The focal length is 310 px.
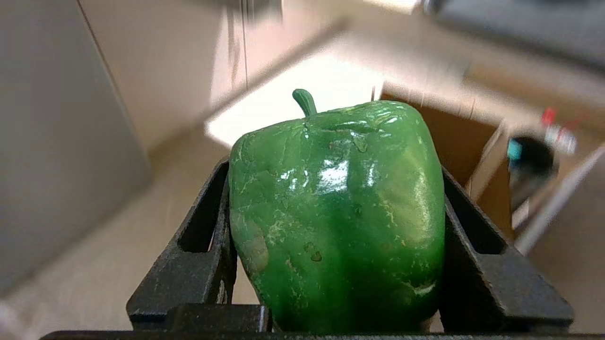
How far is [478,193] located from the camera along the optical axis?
937 millimetres

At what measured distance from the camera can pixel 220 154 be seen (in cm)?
131.9

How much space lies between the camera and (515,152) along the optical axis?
972 mm

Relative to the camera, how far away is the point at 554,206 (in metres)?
0.955

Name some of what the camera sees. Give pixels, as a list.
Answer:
- green pepper (338, 212)
